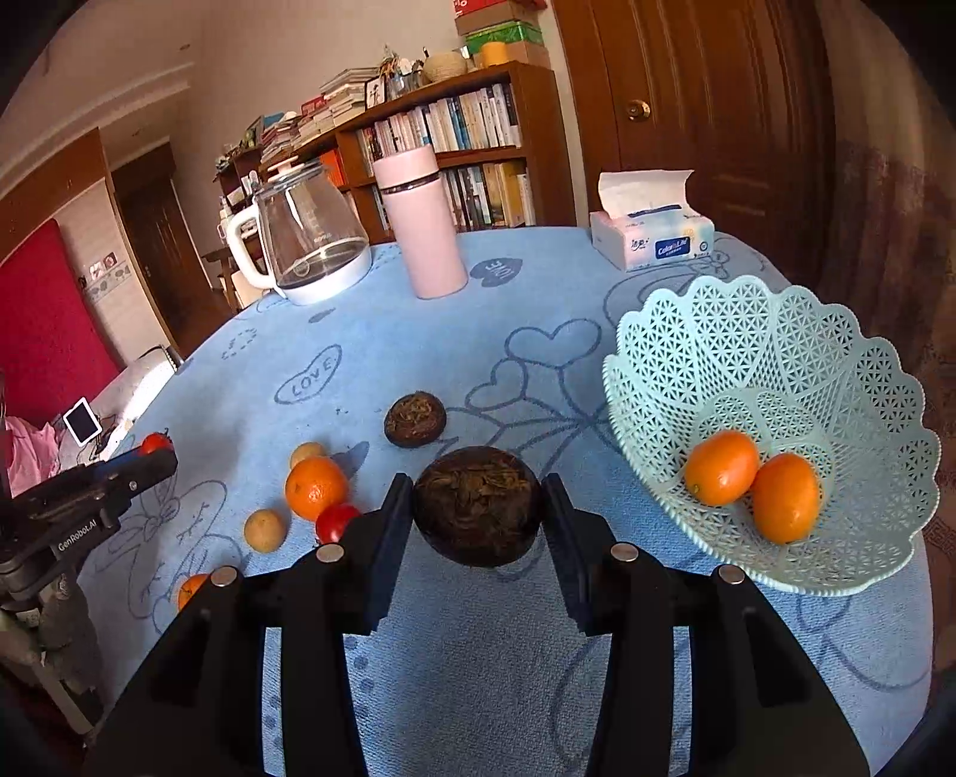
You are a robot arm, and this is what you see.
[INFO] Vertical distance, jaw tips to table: 58 millimeters
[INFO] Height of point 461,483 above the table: 78 millimeters
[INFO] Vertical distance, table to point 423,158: 146 millimeters
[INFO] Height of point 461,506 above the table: 75 millimeters
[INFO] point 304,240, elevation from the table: 82 millimeters
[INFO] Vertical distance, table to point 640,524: 0 millimeters
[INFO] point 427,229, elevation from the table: 73 millimeters
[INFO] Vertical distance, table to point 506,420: 0 millimeters
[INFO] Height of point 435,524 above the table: 71 millimeters
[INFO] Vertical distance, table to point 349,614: 100 millimeters
